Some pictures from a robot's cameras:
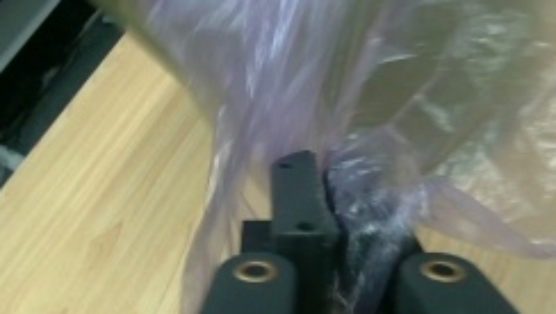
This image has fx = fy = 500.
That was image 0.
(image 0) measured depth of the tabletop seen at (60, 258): 35.5 cm
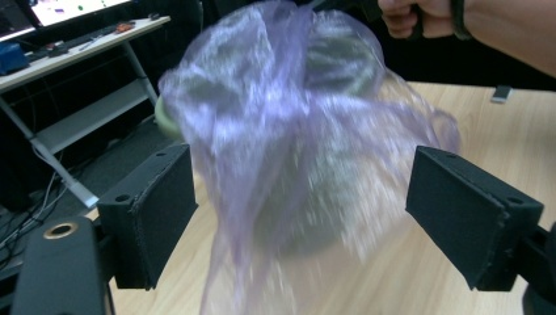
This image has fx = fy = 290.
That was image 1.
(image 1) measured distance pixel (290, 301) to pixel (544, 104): 50.5 cm
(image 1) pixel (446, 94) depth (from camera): 53.9 cm
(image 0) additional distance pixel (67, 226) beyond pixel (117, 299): 6.9 cm
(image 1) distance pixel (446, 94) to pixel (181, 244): 53.5 cm
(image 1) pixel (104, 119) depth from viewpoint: 184.2 cm
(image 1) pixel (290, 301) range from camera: 29.6 cm
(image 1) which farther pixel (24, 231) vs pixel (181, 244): pixel (24, 231)
